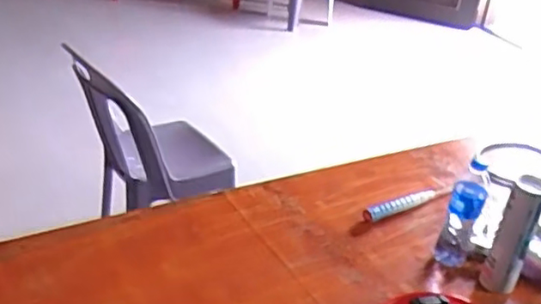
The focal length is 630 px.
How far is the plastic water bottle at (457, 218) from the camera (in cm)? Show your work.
Opposite edges: (474, 181), (446, 266)
Physical span ≈ 17.5 cm
Apparent span = sqrt((474 - 446)^2 + (266 - 181)^2) = 89 px
Depth = focal length * physical span / apparent span = 630 * 17.5 / 89 = 123.9 cm
